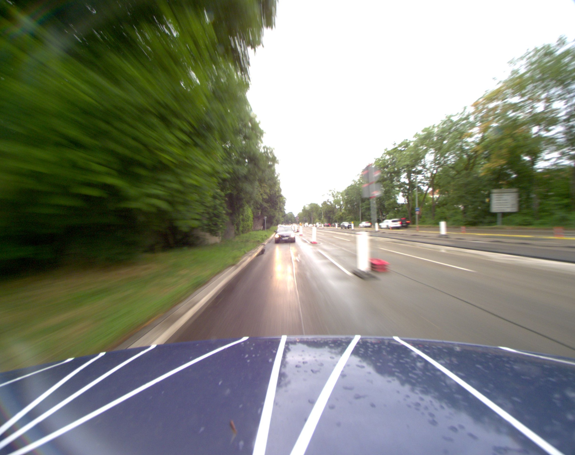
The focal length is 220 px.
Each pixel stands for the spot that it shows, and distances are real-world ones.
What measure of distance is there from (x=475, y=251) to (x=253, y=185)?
13653 millimetres

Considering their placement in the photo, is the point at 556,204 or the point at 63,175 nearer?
the point at 63,175

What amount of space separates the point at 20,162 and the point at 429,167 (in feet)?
142

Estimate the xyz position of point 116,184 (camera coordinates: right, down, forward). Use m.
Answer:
(-3.01, -0.76, 3.77)

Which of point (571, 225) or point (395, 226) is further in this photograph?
point (395, 226)

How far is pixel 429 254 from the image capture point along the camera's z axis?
10.7m

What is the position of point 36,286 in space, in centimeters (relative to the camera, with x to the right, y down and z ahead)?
(-547, 129, 465)

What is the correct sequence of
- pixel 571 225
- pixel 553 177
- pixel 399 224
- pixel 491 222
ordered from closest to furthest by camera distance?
pixel 571 225 < pixel 553 177 < pixel 491 222 < pixel 399 224

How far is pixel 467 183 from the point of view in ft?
90.0

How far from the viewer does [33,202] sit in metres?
2.81

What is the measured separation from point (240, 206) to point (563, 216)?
2831 cm

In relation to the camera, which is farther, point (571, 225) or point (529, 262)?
point (571, 225)

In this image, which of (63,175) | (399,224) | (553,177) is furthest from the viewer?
(399,224)

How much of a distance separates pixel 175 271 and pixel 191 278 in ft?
1.82

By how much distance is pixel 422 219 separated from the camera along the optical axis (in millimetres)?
41770

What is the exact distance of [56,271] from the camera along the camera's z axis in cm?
537

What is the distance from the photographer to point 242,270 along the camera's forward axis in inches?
318

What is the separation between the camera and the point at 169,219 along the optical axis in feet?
16.9

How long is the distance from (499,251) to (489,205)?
76.4ft

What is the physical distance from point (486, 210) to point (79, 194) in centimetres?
3763

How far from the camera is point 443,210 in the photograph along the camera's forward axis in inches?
1424

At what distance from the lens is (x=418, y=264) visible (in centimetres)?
834

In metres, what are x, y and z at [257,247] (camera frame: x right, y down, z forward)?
(-2.06, 1.38, 14.87)
